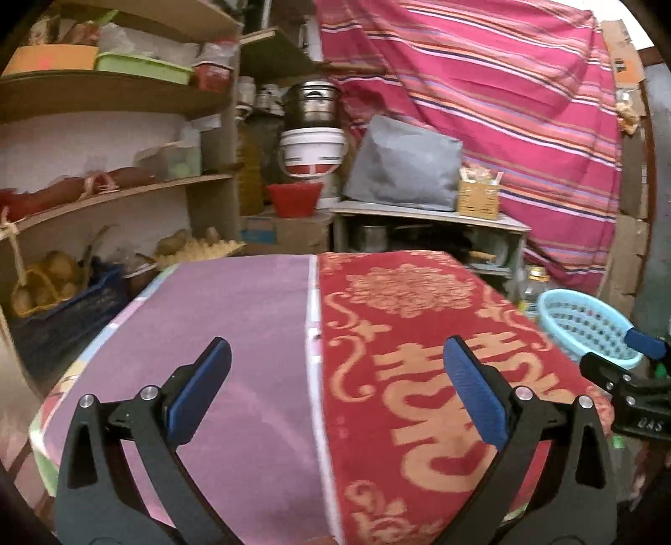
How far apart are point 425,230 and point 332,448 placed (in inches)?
45.44

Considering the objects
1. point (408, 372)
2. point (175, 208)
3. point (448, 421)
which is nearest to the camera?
point (448, 421)

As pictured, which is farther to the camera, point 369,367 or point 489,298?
point 489,298

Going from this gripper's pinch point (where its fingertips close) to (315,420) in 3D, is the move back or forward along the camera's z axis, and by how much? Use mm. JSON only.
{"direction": "forward", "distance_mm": 76}

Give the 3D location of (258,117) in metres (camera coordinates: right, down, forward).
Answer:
(-0.386, -0.743, 1.095)

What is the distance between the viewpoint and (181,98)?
0.60m

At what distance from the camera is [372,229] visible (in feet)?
3.42

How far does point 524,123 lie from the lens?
0.91 meters

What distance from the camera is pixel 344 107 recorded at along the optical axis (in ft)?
3.84

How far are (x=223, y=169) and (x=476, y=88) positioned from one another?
4.065 ft

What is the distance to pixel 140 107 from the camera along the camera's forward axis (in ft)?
1.80

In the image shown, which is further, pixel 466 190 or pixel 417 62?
pixel 417 62

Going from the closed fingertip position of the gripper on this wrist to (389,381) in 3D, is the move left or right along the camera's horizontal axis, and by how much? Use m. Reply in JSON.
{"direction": "right", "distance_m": 0.057}

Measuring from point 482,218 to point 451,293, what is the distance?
569mm

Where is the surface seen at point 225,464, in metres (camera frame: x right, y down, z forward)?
(-0.092, 0.164, 0.154)

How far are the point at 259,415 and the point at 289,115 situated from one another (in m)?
1.17

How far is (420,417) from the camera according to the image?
204 mm

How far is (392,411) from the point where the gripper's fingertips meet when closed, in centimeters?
14.3

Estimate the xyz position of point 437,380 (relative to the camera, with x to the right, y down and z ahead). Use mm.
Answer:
(110, 123, 247)

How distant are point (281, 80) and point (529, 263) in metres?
1.74

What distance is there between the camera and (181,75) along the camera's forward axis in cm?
51.0

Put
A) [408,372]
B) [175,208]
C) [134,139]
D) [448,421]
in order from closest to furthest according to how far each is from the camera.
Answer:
[448,421] → [408,372] → [134,139] → [175,208]

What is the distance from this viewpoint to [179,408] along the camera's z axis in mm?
61

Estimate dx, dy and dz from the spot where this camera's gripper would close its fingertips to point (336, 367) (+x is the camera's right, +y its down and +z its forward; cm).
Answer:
(0.2, 7.9, 14.9)

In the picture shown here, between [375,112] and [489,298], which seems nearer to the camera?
[489,298]

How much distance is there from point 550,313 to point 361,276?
0.41 metres

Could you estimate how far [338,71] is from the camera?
1110 millimetres
